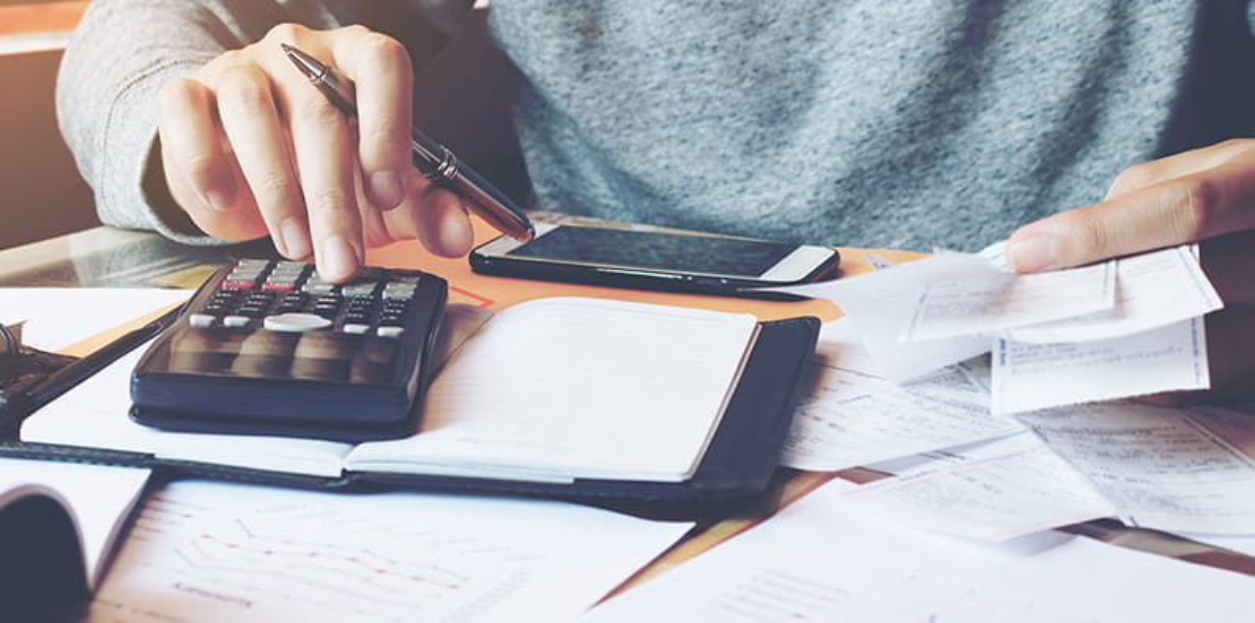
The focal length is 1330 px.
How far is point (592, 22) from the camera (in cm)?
71.0
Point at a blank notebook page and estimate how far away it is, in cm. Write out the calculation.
Pixel: (576, 393)
Edges: (352, 453), (743, 355)
Size in pixels = √((743 − 352)² + (453 − 355)²) = 403 px
Physical size ≈ 11.6 cm
Depth = focal length × physical size / size in pixels = 1330 × 11.6 / 403 = 38.3 cm
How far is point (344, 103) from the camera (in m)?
0.48
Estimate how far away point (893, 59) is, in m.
0.66
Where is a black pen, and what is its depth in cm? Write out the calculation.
Pixel: (426, 153)
Edges: (284, 46), (530, 235)
Size in pixels = √((530 − 284)² + (235 − 46)²) = 310 px
Physical size ≈ 11.5 cm
Depth = focal length × physical size / size in pixels = 1330 × 11.5 / 310 = 49.3 cm
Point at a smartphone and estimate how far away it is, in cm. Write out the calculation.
Pixel: (656, 259)
Edges: (470, 256), (836, 265)
Size in pixels = √((836 − 470)² + (265 − 256)²) = 366 px
Physical size ≈ 14.8 cm
Depth = focal length × physical size / size in pixels = 1330 × 14.8 / 366 = 53.8 cm
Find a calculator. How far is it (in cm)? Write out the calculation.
Pixel: (295, 354)
Edges: (131, 376), (434, 335)
Size in pixels = √((434 − 131)² + (376 − 335)²) = 306 px
Physical size ≈ 8.7 cm
Depth = focal length × physical size / size in pixels = 1330 × 8.7 / 306 = 37.8 cm
